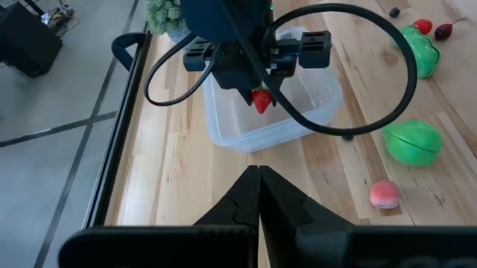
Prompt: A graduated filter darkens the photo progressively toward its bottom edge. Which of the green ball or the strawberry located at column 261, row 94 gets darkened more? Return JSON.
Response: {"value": "the green ball"}

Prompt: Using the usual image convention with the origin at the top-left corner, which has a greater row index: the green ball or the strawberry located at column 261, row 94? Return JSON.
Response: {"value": "the green ball"}

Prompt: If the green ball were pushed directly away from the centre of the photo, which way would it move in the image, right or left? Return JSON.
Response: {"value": "right"}

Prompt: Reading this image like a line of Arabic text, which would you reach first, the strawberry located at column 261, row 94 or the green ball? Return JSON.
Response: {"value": "the green ball"}

